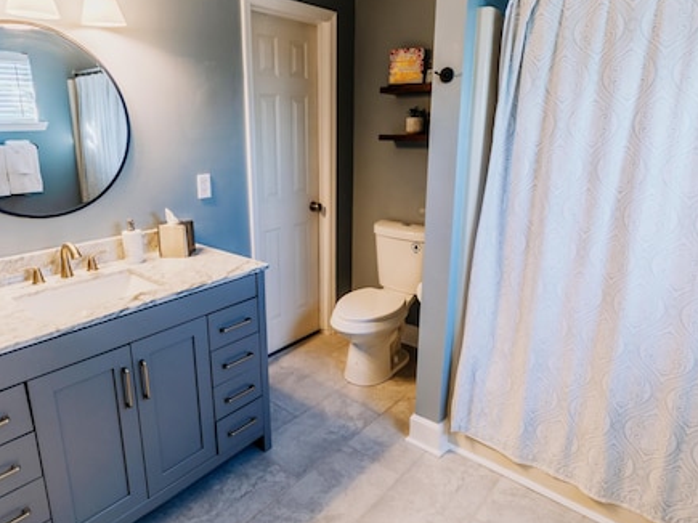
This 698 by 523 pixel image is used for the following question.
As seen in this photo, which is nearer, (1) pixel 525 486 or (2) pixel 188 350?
(2) pixel 188 350

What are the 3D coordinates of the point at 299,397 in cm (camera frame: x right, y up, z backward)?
(-28, -72, -250)

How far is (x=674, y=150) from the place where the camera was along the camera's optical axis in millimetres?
1447

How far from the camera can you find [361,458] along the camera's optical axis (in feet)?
6.78

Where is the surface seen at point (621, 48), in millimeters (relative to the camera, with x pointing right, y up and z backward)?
(823, 651, -1473)

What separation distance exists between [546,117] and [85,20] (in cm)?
167

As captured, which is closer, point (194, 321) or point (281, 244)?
point (194, 321)

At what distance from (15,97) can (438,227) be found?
1633 millimetres

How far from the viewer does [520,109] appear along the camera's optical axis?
167 cm

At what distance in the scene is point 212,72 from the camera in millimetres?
2105

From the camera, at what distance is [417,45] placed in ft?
8.51

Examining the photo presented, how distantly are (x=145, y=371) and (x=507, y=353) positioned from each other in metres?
1.35

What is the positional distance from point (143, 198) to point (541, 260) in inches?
63.7

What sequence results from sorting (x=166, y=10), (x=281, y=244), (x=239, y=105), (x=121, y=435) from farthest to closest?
(x=281, y=244) → (x=239, y=105) → (x=166, y=10) → (x=121, y=435)

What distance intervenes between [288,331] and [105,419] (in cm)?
162

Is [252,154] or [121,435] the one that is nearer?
[121,435]

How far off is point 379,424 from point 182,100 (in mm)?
1782

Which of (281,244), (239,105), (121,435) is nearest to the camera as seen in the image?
(121,435)

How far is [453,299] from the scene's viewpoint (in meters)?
1.93

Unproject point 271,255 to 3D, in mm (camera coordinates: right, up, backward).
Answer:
(-471, 36, -2740)

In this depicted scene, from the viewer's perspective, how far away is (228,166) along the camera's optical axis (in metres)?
2.28

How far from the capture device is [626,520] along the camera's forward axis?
1.76 m

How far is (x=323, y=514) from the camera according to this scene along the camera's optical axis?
1772 millimetres
